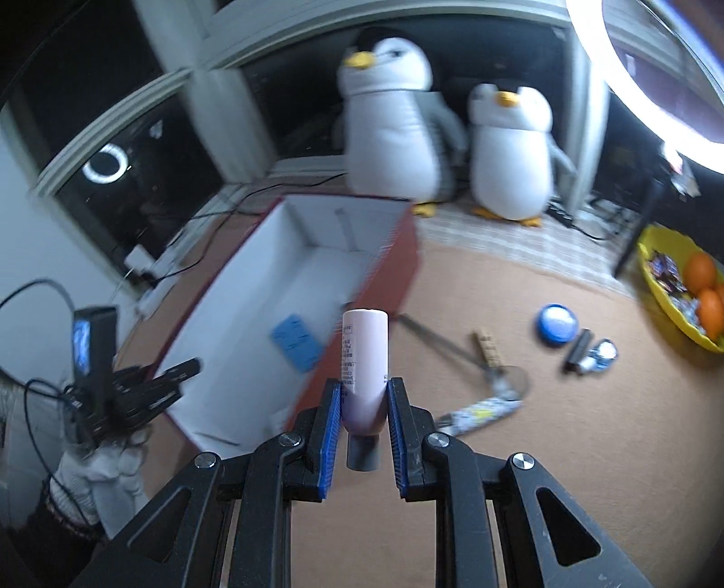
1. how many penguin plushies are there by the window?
there are two penguin plushies.
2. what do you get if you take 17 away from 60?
43
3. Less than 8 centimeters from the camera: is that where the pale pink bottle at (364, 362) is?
no
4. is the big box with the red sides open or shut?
it's open, so you can see inside it.
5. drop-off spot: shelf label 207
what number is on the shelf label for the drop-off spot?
the shelf label is 207.
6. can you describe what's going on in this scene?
a gripper is holding a pale pink bottle above a brown tabletop, with an open box and some small items on it. two stuffed penguins sit by the dark windows, and a yellow bowl of fruit and wrapped bits is off to the right. a gloved hand with another gripper shows on the left.
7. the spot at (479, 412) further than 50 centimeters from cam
no
